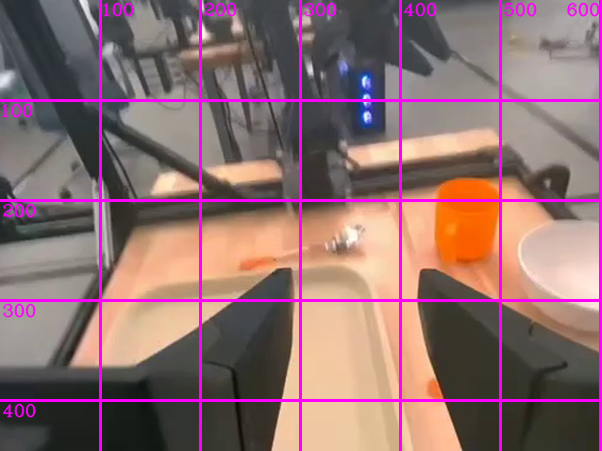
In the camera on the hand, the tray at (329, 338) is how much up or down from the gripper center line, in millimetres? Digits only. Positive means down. +257
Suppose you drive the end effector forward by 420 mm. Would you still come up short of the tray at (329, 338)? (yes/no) No
